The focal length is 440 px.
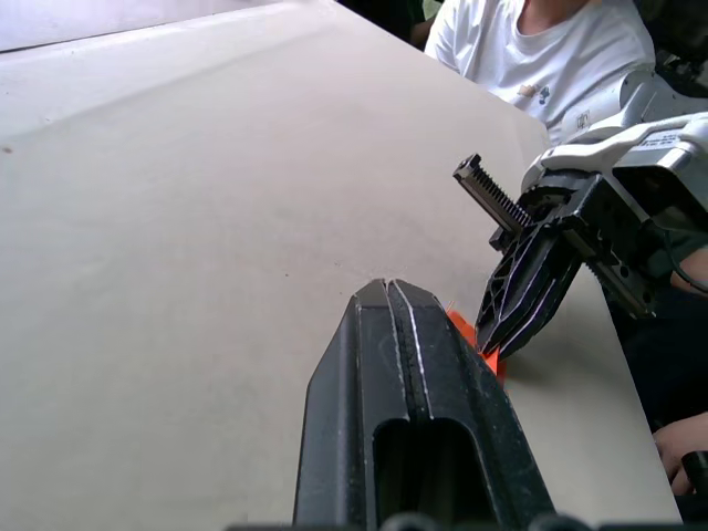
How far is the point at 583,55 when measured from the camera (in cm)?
72.1

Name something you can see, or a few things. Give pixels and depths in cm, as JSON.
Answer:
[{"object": "white shirt", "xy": [547, 50], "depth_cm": 74.5}]

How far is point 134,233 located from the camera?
163 mm

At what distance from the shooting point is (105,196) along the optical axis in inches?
6.71

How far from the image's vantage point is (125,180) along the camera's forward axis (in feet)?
0.594

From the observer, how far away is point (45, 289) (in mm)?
133

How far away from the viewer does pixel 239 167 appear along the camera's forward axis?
223 millimetres

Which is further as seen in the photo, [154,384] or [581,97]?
[581,97]

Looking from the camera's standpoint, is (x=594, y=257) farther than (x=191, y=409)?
Yes

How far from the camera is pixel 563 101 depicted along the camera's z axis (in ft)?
2.451

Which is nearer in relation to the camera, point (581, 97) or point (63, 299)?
point (63, 299)

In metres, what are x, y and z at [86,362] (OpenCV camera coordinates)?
(-0.076, 0.028, 0.123)

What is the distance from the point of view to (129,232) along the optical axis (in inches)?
6.42

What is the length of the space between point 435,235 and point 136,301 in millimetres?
166

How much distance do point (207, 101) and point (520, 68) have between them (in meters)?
0.698

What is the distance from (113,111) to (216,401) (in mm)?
157

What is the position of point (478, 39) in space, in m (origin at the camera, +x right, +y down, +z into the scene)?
(0.230, -0.418, 0.804)

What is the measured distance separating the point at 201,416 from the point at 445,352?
0.293 ft
